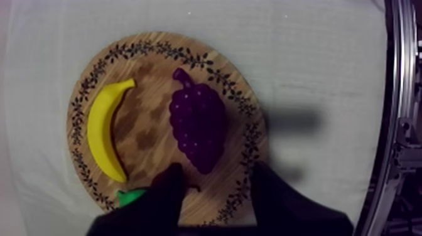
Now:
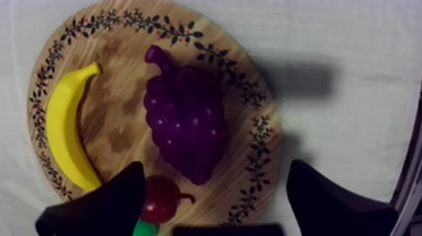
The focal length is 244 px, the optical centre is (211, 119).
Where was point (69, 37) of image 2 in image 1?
[112, 57]
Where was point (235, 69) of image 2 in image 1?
[235, 87]
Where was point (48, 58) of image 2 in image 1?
[92, 72]
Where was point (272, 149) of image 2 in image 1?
[260, 148]
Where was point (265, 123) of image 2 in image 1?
[255, 127]
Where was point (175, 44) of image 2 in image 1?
[193, 68]
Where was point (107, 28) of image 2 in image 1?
[143, 53]
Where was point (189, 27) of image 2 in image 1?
[204, 57]
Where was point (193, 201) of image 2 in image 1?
[199, 191]
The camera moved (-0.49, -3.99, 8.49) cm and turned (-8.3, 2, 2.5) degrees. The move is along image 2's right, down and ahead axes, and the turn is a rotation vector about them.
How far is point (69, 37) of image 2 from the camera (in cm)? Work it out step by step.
Match in image 1: (112, 57)
Lens distortion: too large to triangulate
Estimated depth: about 22.6 cm
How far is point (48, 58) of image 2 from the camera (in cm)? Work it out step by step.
Match in image 1: (92, 72)
Lens distortion: too large to triangulate
Estimated depth: about 23.7 cm
